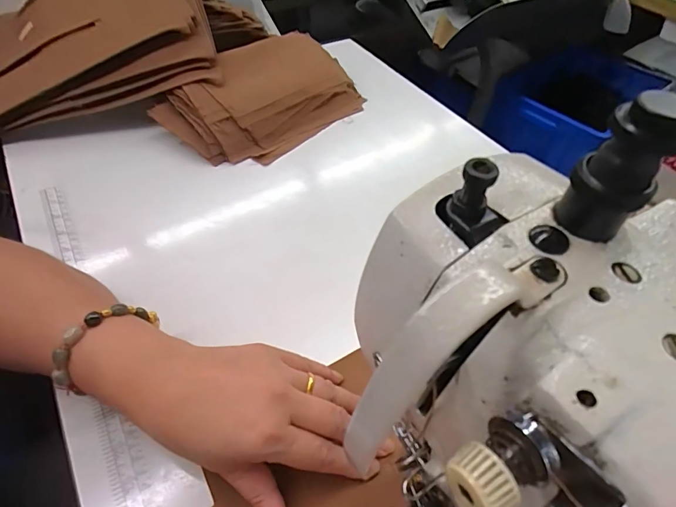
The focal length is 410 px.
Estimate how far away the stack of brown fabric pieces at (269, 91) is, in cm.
54.0
